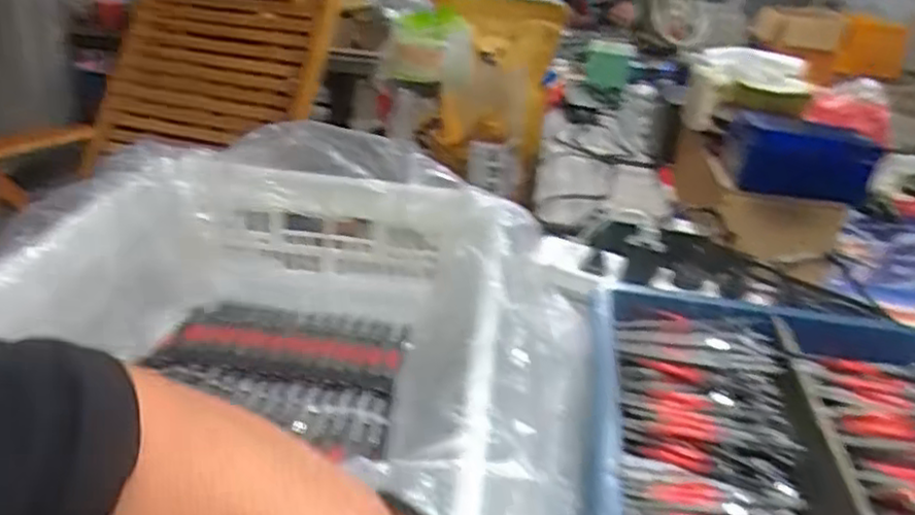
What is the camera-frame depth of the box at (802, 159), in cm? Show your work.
Edge pixels: (722, 144), (873, 172)
True size across the view ≈ 16.5 cm
Size in the image = √((873 - 722)² + (172 - 144)²) = 154 px
Focal length ≈ 730 px
Depth = focal length · true size / size in the image = 730 · 16.5 / 154 = 78.2 cm
